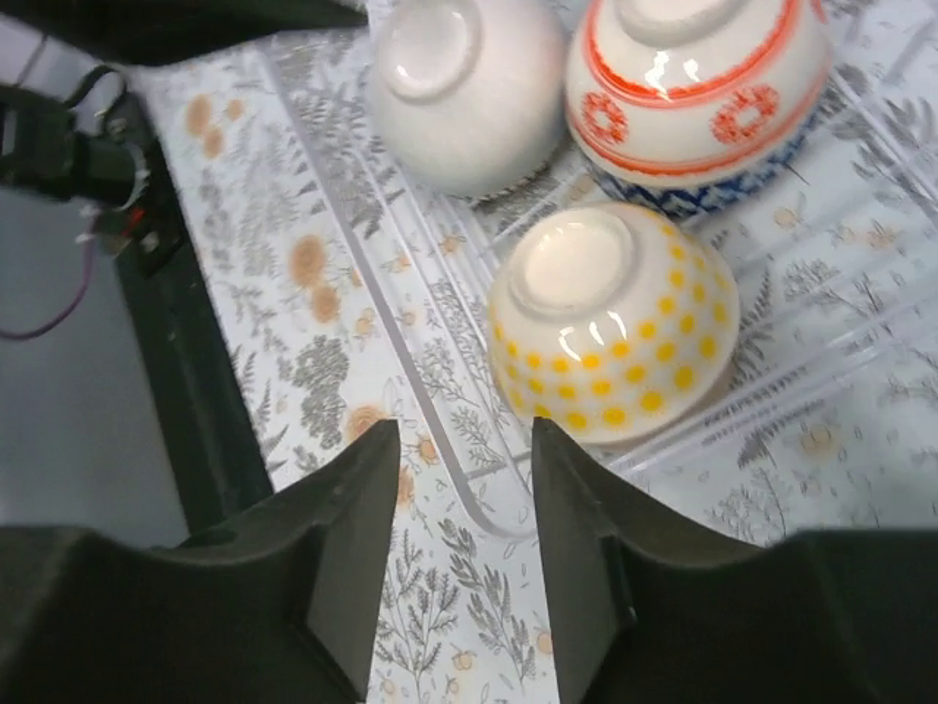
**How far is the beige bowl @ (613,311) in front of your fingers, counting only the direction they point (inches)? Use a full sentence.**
Along where the gripper points, the separation between its tips and the beige bowl @ (613,311) is 3.1 in.

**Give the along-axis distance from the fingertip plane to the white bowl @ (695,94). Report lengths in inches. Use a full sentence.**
In the pointing direction, the distance still to close between the jaws and the white bowl @ (695,94) is 5.6 in.

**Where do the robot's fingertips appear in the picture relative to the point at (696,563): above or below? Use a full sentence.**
In the picture, the robot's fingertips are above the point at (696,563).

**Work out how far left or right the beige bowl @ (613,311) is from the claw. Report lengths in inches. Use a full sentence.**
The left/right gap between the gripper fingers and the beige bowl @ (613,311) measures 2.2 in right.

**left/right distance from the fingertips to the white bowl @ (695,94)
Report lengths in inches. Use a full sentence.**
To line the gripper up with the white bowl @ (695,94), it needs to move 3.5 in right.

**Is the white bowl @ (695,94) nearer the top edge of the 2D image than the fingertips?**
Yes.

